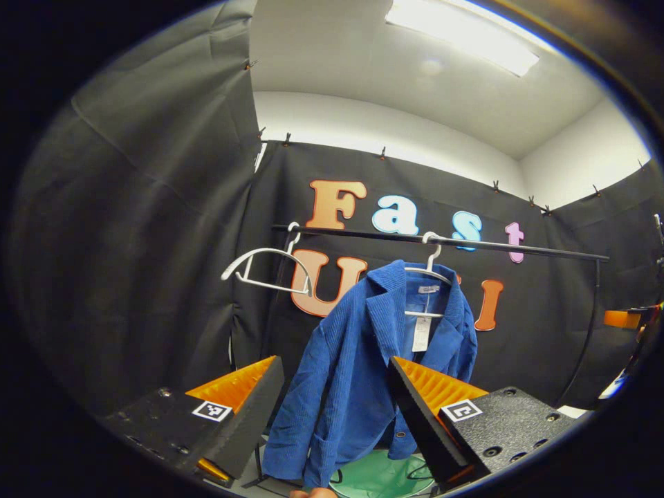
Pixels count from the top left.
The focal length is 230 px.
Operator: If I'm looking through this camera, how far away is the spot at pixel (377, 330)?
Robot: Roughly 28.4 centimeters from the viewpoint.
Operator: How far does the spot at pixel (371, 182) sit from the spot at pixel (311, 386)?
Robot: Approximately 104.0 centimeters.
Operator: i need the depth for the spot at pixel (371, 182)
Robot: The camera is 107.7 centimeters from the spot at pixel (371, 182).
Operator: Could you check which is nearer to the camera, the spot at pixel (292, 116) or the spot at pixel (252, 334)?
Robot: The spot at pixel (252, 334) is closest.
